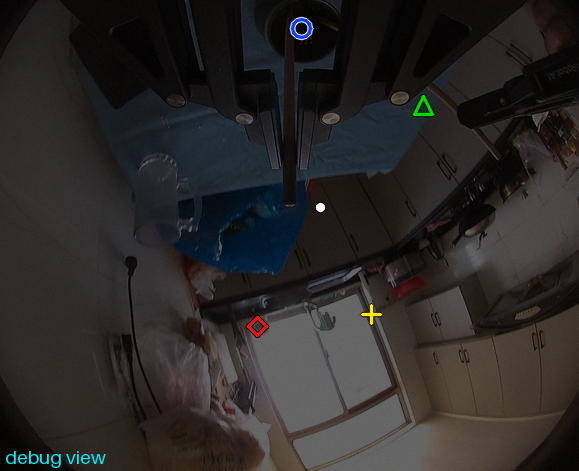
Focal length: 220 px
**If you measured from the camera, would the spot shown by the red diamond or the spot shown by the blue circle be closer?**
spot shown by the blue circle

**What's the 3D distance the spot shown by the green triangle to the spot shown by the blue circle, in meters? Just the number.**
0.38

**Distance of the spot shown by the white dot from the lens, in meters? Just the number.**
1.65

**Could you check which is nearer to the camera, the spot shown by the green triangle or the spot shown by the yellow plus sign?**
spot shown by the green triangle

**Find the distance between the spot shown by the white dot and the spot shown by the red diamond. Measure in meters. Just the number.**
1.11

